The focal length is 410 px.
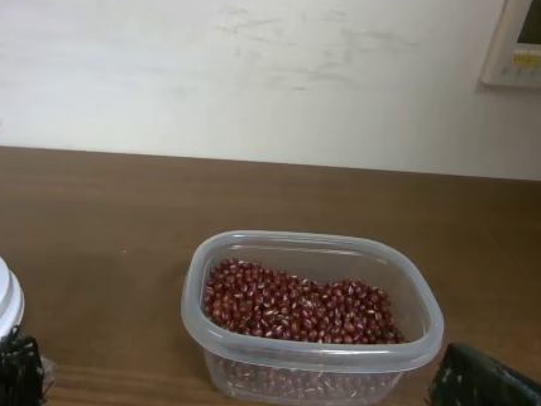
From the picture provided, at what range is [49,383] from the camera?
26.7 cm

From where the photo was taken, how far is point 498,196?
1.985 ft

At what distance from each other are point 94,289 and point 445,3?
54.2 cm

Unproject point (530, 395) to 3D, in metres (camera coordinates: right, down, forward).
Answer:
(0.043, 0.032, 0.071)

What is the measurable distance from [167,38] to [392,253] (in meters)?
0.418

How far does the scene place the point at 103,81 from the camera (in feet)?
1.857

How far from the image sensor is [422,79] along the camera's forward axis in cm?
58.9

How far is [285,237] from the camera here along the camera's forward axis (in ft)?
1.047

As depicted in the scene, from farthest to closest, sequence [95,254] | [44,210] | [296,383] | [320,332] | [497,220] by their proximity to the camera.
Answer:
1. [497,220]
2. [44,210]
3. [95,254]
4. [320,332]
5. [296,383]

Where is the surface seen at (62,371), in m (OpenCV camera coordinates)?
(-0.147, 0.119, 0.277)

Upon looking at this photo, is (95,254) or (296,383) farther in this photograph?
(95,254)

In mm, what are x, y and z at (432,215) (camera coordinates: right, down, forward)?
(206, 16, 535)

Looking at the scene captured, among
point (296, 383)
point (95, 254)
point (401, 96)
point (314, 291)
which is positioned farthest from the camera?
point (401, 96)

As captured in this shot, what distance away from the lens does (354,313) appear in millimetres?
300

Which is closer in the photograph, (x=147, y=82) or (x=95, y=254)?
(x=95, y=254)

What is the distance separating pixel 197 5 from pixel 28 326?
427 mm

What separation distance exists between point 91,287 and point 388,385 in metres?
0.254

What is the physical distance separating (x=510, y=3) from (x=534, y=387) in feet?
1.995

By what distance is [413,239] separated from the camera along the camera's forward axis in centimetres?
48.1

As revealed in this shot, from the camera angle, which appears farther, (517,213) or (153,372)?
(517,213)

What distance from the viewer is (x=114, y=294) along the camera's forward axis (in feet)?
1.147

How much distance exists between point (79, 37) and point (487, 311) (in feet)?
1.897

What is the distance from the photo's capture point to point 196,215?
478mm
